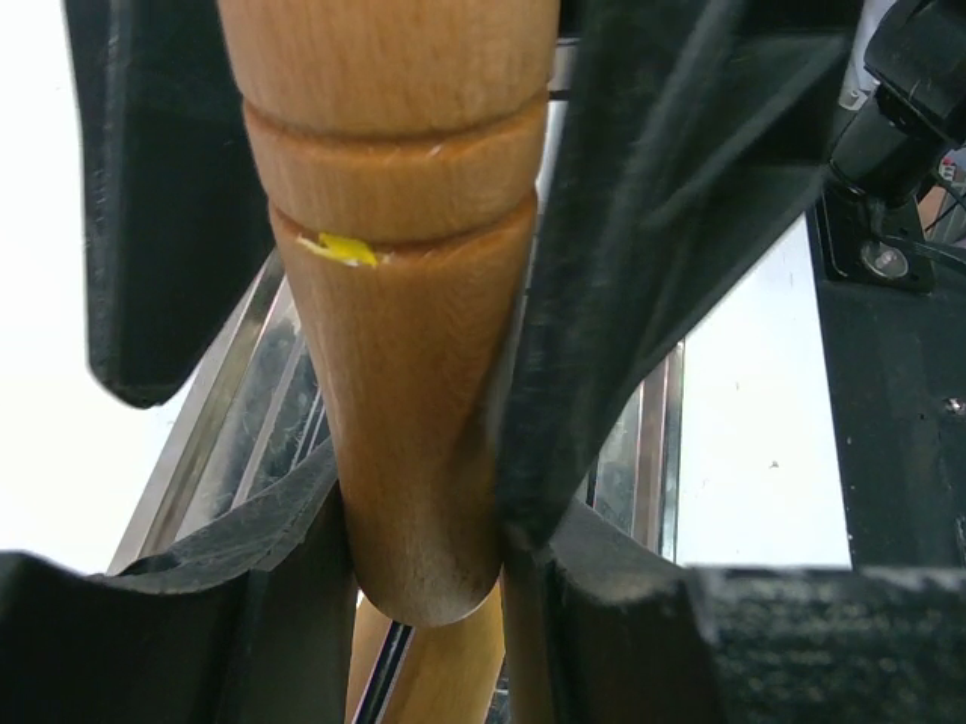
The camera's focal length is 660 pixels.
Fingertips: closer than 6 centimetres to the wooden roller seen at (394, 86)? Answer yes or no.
no
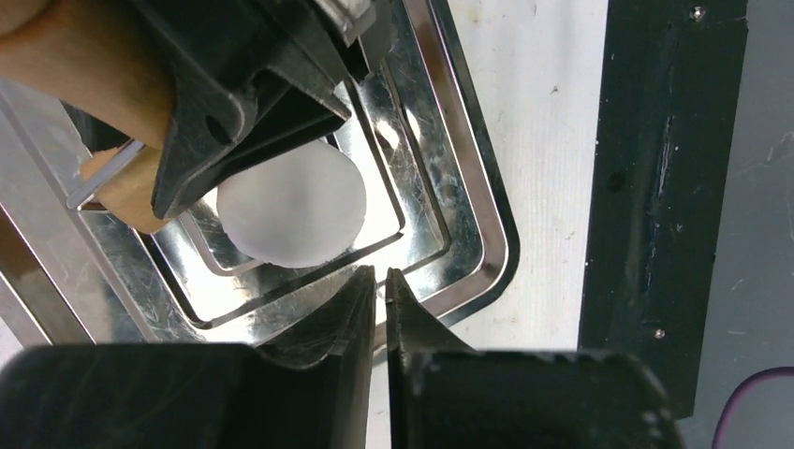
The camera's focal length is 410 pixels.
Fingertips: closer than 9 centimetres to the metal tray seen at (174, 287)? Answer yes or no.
no
